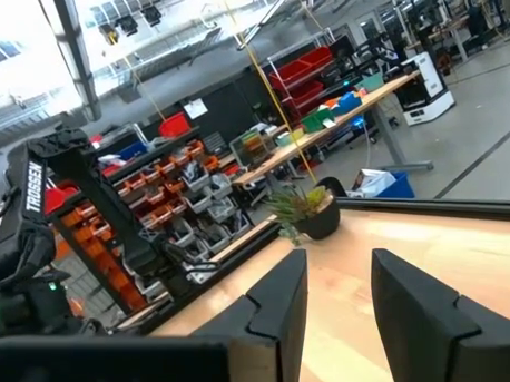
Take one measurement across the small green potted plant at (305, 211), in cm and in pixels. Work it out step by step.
True size ≈ 11.1 cm
Endpoints: (281, 222), (334, 200)
Size in pixels = √((334 - 281)² + (222 - 200)²) = 57 px
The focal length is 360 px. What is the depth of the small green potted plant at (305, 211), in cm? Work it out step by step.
Distance from the camera = focal length × true size / size in pixels = 360 × 11.1 / 57 = 70.1 cm
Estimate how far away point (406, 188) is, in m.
2.668
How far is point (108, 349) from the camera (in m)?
0.035
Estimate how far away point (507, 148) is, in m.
2.606
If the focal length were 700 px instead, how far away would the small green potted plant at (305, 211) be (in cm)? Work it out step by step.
Distance from the camera = focal length × true size / size in pixels = 700 × 11.1 / 57 = 136.3 cm
